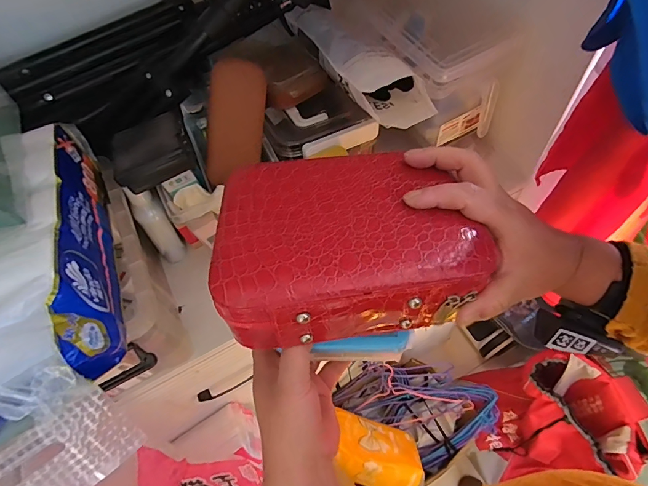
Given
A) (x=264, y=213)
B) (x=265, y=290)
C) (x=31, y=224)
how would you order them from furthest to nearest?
(x=31, y=224)
(x=264, y=213)
(x=265, y=290)

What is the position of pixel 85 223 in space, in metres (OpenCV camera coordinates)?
(-0.247, -0.021, 0.413)

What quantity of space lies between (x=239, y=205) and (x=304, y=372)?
0.137 meters

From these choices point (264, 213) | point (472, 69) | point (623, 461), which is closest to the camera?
point (264, 213)

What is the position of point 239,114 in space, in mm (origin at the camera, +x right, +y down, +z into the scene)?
(-106, -165, 490)

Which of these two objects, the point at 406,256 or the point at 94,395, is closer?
the point at 406,256

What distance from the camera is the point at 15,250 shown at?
1.174 feet

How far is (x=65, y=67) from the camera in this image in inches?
21.08

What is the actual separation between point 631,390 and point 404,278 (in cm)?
88.7

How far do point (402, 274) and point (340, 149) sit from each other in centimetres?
30.9

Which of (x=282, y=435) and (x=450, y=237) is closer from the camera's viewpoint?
(x=450, y=237)

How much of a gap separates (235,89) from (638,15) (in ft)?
1.362

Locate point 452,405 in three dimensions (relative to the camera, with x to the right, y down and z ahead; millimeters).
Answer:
(346, 433, 968)

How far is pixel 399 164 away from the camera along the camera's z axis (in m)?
0.304

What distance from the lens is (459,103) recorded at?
1.804ft

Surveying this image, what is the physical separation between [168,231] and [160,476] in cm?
31.8

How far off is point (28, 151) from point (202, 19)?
0.248 meters

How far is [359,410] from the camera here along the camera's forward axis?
3.399 ft

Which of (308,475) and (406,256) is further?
(308,475)

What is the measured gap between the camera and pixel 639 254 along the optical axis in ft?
0.879

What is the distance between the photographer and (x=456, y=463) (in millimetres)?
1163

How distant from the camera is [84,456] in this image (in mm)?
285

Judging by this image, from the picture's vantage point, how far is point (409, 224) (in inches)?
10.34
